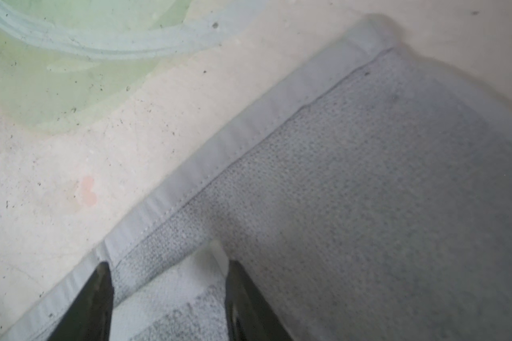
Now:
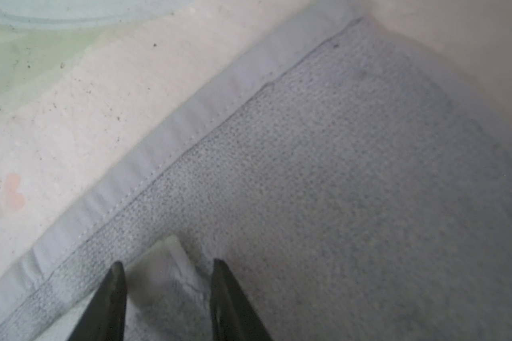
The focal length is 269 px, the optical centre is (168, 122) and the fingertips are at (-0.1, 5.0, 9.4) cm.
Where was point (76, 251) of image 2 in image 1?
[139, 245]
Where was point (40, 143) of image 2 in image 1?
[109, 152]
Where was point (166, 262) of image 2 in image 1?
[210, 260]
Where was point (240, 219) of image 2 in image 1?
[279, 224]
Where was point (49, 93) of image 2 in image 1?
[117, 111]
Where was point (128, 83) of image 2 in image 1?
[181, 103]
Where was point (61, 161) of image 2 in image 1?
[126, 167]
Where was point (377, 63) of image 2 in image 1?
[408, 88]
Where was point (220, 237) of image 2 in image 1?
[262, 239]
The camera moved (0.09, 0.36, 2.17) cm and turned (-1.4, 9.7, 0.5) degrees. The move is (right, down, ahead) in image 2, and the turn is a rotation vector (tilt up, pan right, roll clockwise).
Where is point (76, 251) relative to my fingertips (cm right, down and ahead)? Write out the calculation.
Same point in image 1: (139, 245)
Lens distortion: small
With the camera's turn undone = (139, 245) rotated by (1.4, -9.7, -0.5) degrees = (93, 241)
Parallax in x = 93 − 76 = 17 px
Pixels from centre = 93 − 168 = -75 px
Depth = (focal length × move right − pixels from centre × move ahead) ÷ parallax = (269 × 0.09 − (-75) × 2.17) ÷ 17 = (24.21 − (-162.75)) ÷ 17 = 186.96 ÷ 17 = 11.0 cm
Right of the camera ≈ -3.7 cm
Down from the camera ≈ 4.9 cm
From the fingertips = (right, down, depth) − fingertips = (-3.7, 4.9, 11.0) − (-0.1, 5.0, 9.4) = (-3.6, -0.1, 1.6) cm
If I closed now, would that point be between the fingertips? maybe
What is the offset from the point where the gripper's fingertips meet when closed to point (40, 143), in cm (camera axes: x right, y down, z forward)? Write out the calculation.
Same point in image 1: (109, 152)
Lens distortion: small
With the camera's turn undone = (109, 152) rotated by (1.4, -9.7, -0.5) degrees = (59, 148)
Parallax in x = 59 − 40 = 19 px
Pixels from centre = 59 − 168 = -109 px
Depth = (focal length × move right − pixels from centre × move ahead) ÷ parallax = (269 × 0.09 − (-109) × 2.17) ÷ 19 = (24.21 − (-236.53)) ÷ 19 = 260.74 ÷ 19 = 13.7 cm
Right of the camera = (x − centre x) × depth ÷ focal length = (40 − 168) × 13.7 ÷ 269 = -6.5 cm
Down from the camera = (y − centre y) × depth ÷ focal length = (143 − 122) × 13.7 ÷ 269 = 1.1 cm
From the fingertips = (right, down, depth) − fingertips = (-6.5, 1.1, 13.7) − (-0.1, 5.0, 9.4) = (-6.4, -3.9, 4.3) cm
If I closed now, would that point be between the fingertips? no
